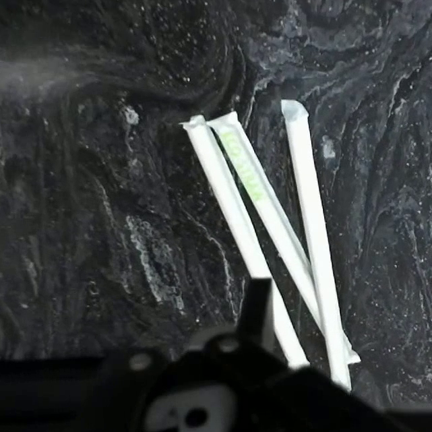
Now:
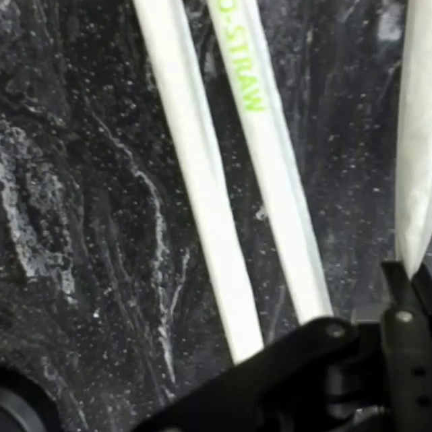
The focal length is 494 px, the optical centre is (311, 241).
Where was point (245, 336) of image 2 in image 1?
[281, 324]
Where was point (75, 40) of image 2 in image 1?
[171, 175]
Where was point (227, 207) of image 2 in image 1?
[260, 252]
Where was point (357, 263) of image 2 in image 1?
[339, 276]
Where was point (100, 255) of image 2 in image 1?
[195, 285]
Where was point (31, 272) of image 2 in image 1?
[159, 299]
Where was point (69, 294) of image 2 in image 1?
[181, 309]
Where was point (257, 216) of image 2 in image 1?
[278, 255]
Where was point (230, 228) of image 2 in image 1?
[264, 263]
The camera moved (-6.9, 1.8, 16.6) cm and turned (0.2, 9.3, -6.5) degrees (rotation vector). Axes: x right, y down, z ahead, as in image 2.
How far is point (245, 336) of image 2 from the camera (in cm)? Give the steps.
In image 1: (281, 324)
Lens distortion: small
Corrected for the turn = (281, 324) rotated by (-0.2, -9.3, 6.5) degrees = (189, 319)
Disparity in x = 189 - 245 = -56 px
Pixels from centre = 189 - 311 = -122 px
Depth = (focal length · move right - pixels from centre · move ahead) / disparity = (494 · (-6.9) - (-122) · 16.6) / (-56) = (-3408.6 - (-2025.2)) / (-56) = -1383.4 / (-56) = 24.7 cm
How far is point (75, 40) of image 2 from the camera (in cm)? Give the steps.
In image 1: (171, 175)
Lens distortion: small
Corrected for the turn = (171, 175) rotated by (-0.2, -9.3, 6.5) degrees = (89, 152)
Disparity in y = 152 - 40 = 112 px
Pixels from centre = 152 - 241 = -89 px
Depth = (focal length · move down - pixels from centre · move ahead) / disparity = (494 · 1.8 - (-89) · 16.6) / 112 = (889.2 - (-1477.4)) / 112 = 2366.6 / 112 = 21.1 cm
